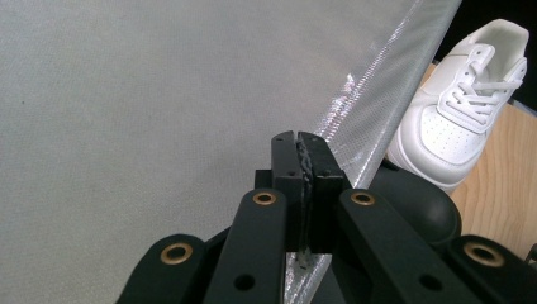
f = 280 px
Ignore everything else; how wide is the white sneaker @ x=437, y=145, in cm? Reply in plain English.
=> The breadth of the white sneaker @ x=437, y=145 is about 9.0 cm.
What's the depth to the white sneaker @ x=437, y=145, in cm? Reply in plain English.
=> The distance between the lens and the white sneaker @ x=437, y=145 is 30.6 cm.
